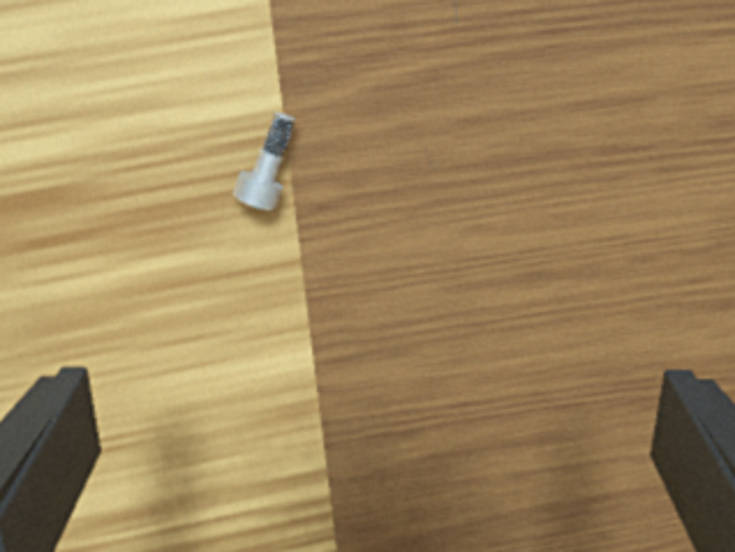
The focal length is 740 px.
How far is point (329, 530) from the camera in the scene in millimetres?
226

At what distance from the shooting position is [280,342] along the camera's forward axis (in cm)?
20.5

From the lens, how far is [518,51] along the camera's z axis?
187mm

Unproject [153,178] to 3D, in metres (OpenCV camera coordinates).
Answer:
(-0.054, -0.025, 0.186)

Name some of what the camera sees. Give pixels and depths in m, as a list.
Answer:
- bolt (266, 167): 0.180 m

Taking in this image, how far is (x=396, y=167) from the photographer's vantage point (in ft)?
0.633

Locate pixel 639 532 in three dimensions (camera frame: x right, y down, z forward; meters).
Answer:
(0.082, 0.076, 0.240)

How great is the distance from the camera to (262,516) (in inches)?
8.71

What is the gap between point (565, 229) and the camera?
20.5 centimetres

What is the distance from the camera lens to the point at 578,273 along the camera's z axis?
210mm

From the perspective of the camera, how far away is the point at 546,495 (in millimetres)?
231
